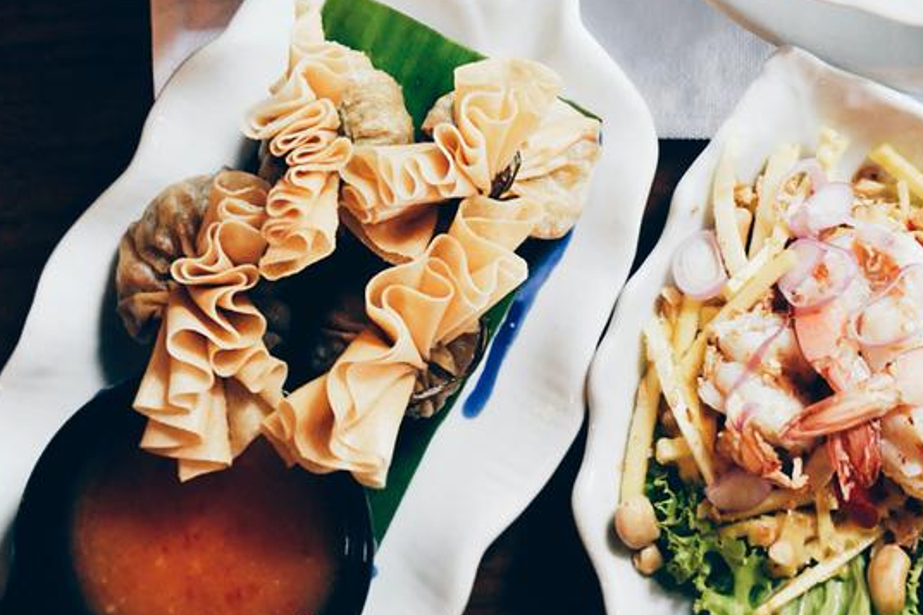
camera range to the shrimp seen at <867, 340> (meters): 0.499
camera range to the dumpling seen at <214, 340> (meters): 0.472
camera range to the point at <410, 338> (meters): 0.475
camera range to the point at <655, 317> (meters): 0.505
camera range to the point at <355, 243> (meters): 0.500
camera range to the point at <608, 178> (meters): 0.499
